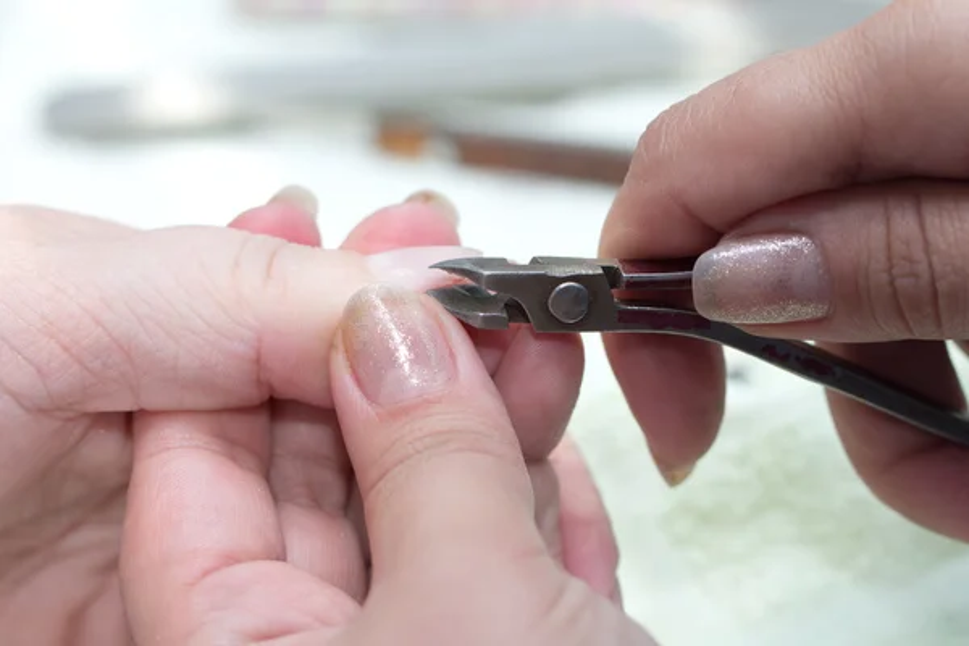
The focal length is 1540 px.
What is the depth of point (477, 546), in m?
0.11
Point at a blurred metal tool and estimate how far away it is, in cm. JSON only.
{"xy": [383, 75], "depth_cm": 30.8}
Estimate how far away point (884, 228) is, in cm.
12.0
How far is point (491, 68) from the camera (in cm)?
32.0
